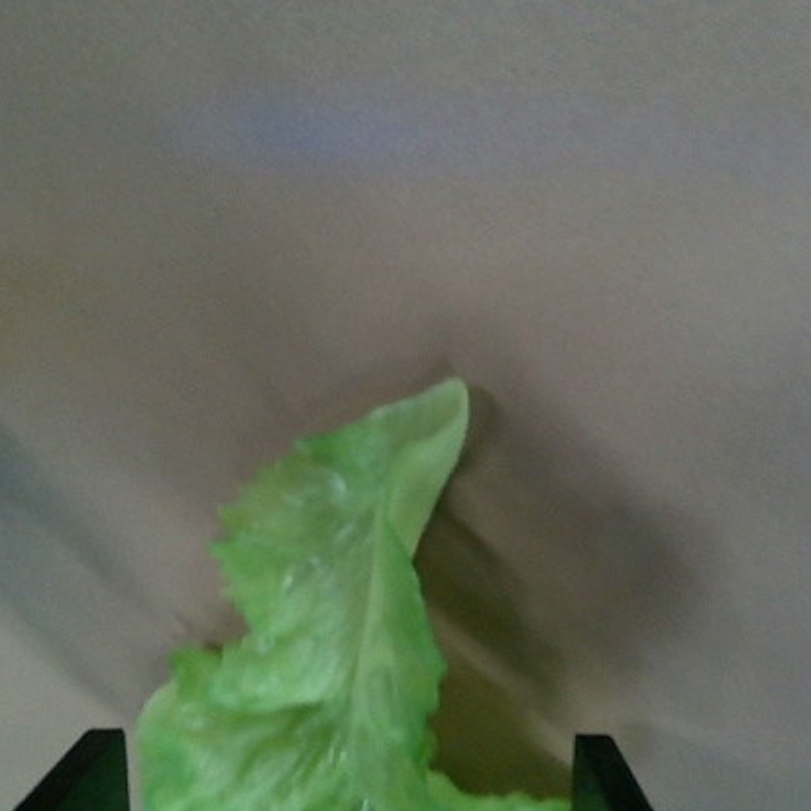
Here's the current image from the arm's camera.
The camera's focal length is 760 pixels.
how far r the fingers from the lettuce at (346, 650)
Reply in plain English.
Answer:
The gap from the gripper tips to the lettuce at (346, 650) is around 24 millimetres.
